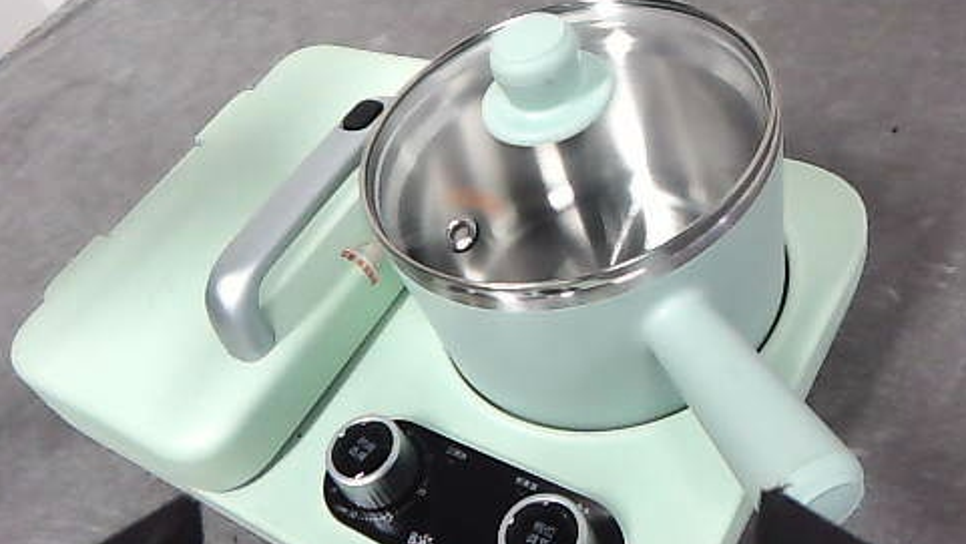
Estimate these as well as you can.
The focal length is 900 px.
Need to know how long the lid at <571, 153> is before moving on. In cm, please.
14.9
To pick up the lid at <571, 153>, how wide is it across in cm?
9.9
